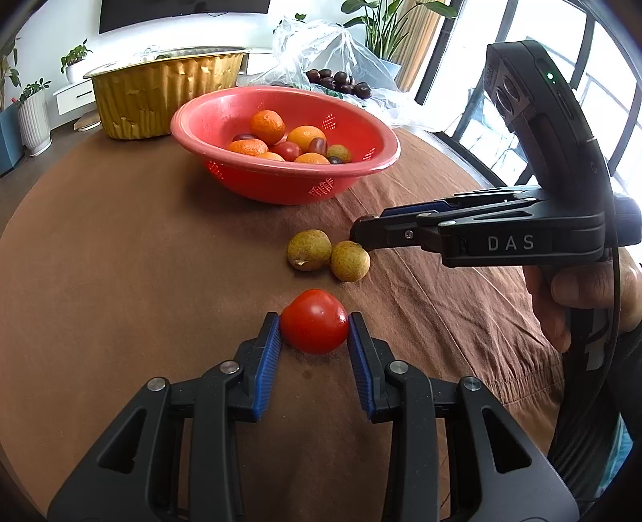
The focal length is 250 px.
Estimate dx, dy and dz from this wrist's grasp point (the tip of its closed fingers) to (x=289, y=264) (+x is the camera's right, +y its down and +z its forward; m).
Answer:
(-0.015, -0.031, 0.030)

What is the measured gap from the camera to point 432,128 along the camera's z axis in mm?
281

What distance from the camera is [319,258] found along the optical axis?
14.9 centimetres

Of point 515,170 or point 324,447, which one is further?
point 515,170

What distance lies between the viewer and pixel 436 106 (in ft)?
6.590

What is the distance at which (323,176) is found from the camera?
0.446 feet

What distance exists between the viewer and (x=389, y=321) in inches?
5.88

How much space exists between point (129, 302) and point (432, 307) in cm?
20.1

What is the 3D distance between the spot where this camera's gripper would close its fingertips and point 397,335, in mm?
56

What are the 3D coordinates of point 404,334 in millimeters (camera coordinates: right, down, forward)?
(58, 49, 145)

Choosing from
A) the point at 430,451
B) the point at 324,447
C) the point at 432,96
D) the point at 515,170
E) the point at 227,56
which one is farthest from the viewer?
the point at 432,96

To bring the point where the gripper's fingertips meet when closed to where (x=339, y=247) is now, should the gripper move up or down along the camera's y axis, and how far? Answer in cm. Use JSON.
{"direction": "up", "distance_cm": 4.1}

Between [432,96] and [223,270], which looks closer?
[223,270]

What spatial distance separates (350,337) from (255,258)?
82 millimetres

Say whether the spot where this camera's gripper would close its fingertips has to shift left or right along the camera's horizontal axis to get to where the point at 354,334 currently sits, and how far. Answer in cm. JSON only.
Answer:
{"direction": "right", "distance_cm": 1.8}

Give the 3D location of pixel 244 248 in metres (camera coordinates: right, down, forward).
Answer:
(-0.046, -0.006, 0.160)

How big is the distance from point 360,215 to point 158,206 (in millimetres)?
169

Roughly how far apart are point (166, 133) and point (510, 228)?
32.6cm

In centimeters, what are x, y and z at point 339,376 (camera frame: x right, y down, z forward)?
(1.4, 6.3, 12.1)

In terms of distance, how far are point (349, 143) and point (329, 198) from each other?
9.2cm

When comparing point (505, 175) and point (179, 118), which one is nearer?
point (179, 118)

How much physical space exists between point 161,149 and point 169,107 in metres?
0.051

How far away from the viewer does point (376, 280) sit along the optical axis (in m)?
0.168

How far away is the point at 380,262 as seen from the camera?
0.179m

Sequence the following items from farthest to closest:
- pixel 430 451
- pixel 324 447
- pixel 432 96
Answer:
pixel 432 96 → pixel 324 447 → pixel 430 451

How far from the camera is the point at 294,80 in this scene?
0.272m

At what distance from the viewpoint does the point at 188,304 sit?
5.01 inches
